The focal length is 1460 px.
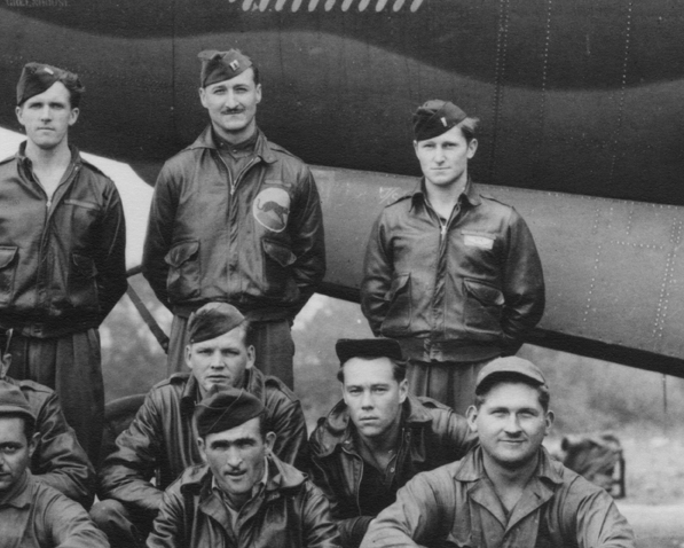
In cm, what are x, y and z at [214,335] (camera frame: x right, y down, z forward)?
(-41, 20, 474)

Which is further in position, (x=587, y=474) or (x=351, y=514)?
(x=587, y=474)

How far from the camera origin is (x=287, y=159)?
530 cm

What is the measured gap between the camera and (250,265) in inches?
204

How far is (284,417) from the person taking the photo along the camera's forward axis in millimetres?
4923

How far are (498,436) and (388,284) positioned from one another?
3.51ft

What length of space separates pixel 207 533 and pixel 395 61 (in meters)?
2.06

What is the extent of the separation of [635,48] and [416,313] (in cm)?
136

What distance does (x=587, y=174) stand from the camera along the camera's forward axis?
5.74 meters

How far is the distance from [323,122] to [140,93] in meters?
0.73

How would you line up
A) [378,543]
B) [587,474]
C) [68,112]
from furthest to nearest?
[587,474] → [68,112] → [378,543]

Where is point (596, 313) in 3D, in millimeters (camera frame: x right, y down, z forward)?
(950, 145, 5570)

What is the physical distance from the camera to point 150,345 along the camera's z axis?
20.9 meters

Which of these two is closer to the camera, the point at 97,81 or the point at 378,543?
the point at 378,543

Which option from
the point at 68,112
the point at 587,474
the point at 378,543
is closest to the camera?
the point at 378,543

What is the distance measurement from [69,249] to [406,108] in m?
1.43

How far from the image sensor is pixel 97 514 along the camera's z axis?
4739 millimetres

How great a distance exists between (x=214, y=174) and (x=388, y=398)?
1082mm

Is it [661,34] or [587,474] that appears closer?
[661,34]

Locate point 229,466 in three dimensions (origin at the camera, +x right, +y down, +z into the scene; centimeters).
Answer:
(-34, 57, 439)

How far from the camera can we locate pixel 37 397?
4843 millimetres

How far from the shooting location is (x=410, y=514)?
171 inches

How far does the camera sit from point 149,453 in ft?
16.1
